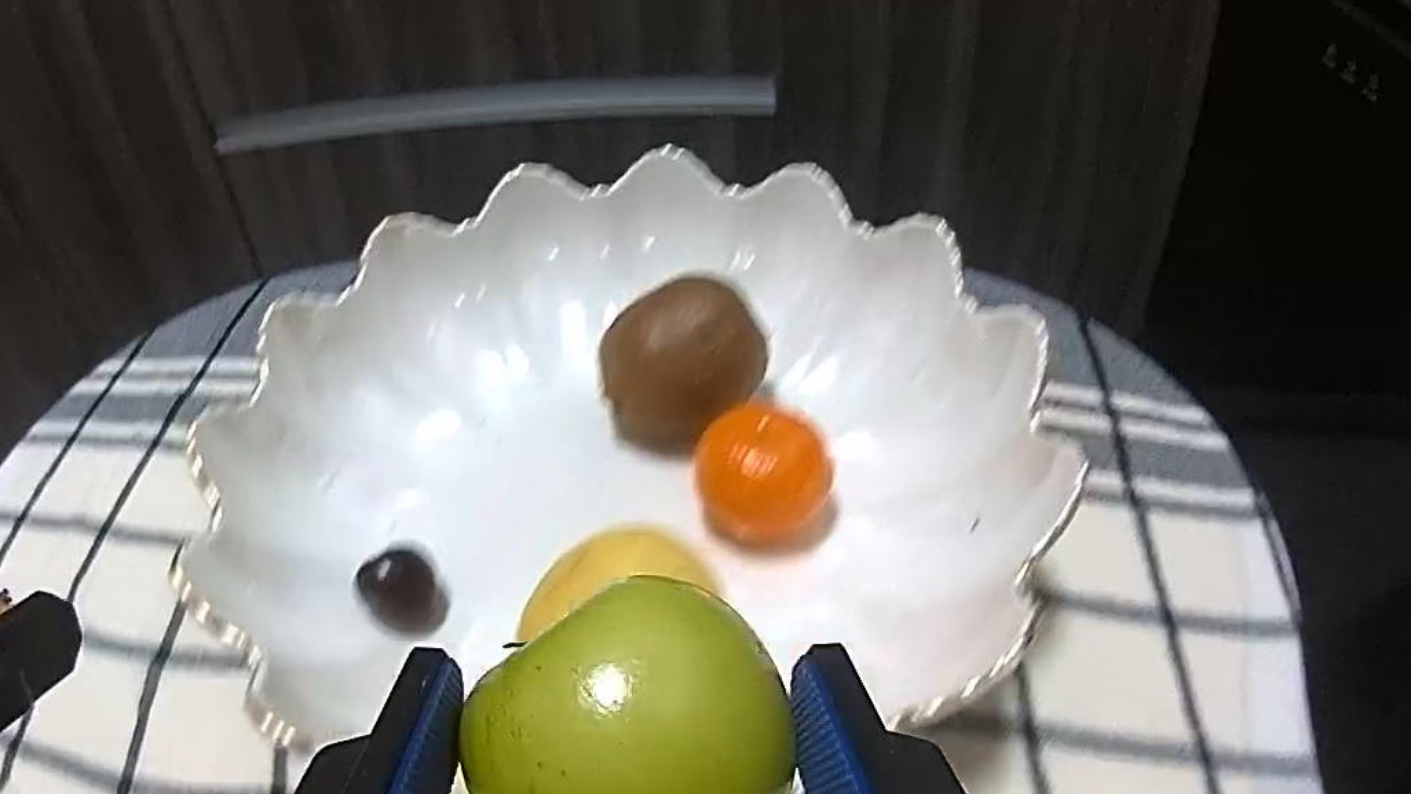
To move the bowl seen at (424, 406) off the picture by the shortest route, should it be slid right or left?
Left.
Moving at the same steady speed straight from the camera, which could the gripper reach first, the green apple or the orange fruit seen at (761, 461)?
The green apple.
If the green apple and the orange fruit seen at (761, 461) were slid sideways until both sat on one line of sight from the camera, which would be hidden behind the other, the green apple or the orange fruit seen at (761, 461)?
The orange fruit.
